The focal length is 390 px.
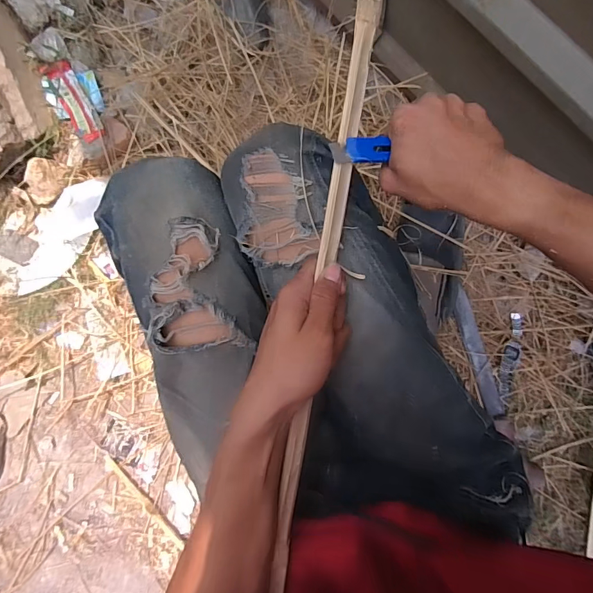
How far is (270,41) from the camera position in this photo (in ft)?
2.520

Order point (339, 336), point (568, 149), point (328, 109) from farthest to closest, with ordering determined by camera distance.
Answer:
1. point (328, 109)
2. point (568, 149)
3. point (339, 336)

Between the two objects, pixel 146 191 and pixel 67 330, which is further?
pixel 67 330

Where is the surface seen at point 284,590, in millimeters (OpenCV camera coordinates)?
(-7, 255, 388)

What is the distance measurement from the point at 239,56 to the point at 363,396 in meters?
0.728

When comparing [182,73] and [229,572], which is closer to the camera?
[229,572]

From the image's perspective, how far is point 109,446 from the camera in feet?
2.881

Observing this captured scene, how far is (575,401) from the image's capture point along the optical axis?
717 millimetres

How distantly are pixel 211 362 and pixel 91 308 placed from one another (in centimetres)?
59.0

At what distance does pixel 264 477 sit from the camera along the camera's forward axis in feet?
1.102

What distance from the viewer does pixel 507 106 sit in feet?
1.821

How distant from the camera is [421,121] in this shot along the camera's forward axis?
292 mm

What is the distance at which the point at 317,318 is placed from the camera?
12.15 inches

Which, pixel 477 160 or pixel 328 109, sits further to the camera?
pixel 328 109

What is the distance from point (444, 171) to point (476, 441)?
0.965 ft

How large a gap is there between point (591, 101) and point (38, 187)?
99.6cm

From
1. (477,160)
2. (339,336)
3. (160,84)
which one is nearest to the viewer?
(477,160)

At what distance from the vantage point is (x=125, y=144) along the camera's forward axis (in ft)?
2.712

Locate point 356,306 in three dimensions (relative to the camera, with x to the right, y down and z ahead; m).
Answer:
(0.058, 0.007, 0.362)

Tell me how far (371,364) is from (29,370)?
0.809 metres

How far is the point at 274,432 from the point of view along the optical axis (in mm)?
328

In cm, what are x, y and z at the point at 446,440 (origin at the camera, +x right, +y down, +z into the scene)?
(15.2, 14.1, 40.3)

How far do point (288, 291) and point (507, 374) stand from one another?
0.597m
